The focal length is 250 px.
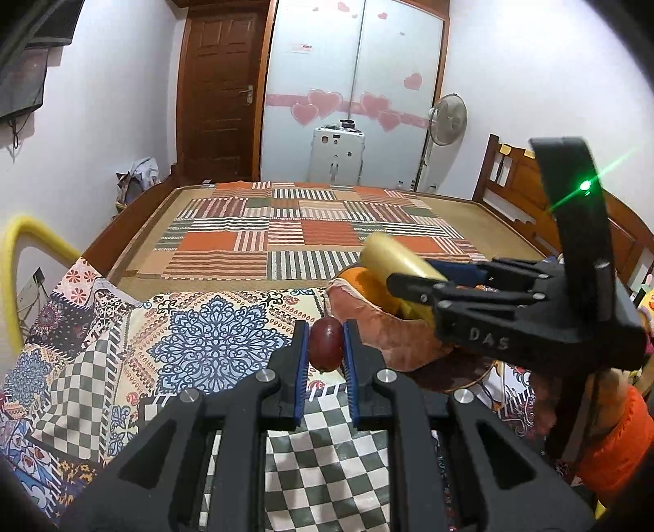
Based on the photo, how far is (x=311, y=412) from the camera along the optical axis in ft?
0.56

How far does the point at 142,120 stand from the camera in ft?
4.61

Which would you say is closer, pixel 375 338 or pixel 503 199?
pixel 375 338

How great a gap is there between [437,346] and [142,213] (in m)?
0.97

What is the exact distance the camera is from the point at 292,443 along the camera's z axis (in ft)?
0.48

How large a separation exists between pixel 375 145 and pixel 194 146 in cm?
183.7

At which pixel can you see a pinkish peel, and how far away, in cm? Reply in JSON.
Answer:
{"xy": [379, 327], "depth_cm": 18.7}

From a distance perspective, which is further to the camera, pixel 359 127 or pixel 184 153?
pixel 184 153

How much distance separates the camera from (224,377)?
0.611 ft

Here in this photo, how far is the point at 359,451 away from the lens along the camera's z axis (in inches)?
5.68

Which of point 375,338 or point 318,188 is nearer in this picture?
point 375,338

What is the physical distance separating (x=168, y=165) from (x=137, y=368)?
2790 millimetres

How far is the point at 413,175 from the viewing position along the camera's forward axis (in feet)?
7.21

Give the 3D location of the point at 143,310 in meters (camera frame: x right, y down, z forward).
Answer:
(-0.212, 0.053, 0.229)

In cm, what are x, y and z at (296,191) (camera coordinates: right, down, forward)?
(-14.5, -33.6, 113.1)

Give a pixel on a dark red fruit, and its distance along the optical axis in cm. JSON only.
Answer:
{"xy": [325, 343], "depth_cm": 11.2}

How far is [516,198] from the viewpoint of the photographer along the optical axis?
118.5cm

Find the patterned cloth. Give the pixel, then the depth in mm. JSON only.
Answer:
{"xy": [204, 339], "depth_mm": 215}

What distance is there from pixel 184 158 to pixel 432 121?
2391mm

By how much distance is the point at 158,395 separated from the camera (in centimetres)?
14.8
